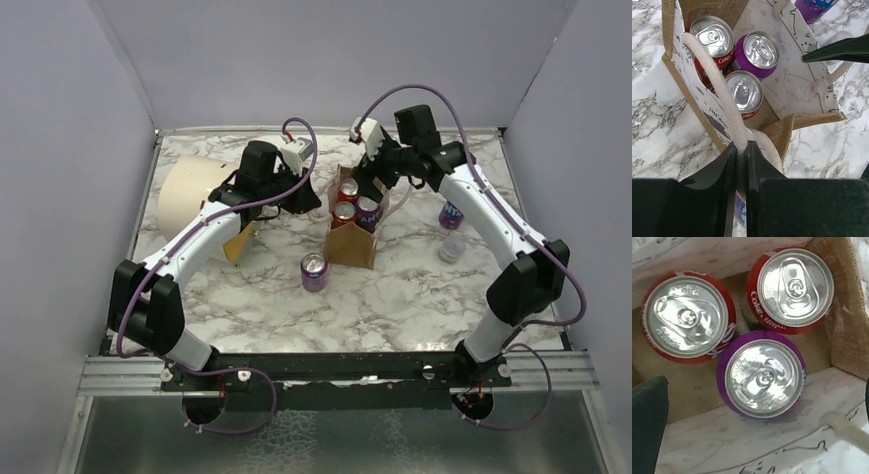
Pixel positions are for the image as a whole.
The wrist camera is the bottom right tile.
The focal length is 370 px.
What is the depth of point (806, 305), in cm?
25.6
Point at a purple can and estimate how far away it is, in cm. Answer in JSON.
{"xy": [762, 377], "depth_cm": 25.2}
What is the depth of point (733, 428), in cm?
29.8
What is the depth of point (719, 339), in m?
0.247
